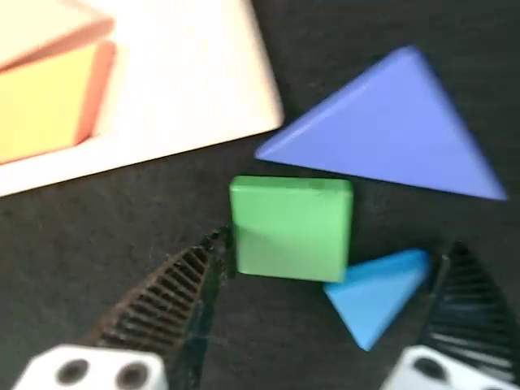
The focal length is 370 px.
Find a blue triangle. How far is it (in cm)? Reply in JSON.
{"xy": [391, 126], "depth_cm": 10.4}
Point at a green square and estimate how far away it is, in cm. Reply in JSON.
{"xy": [291, 221], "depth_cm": 12.1}
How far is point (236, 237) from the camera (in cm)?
12.8
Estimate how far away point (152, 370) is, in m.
0.073
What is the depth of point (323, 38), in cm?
10.0
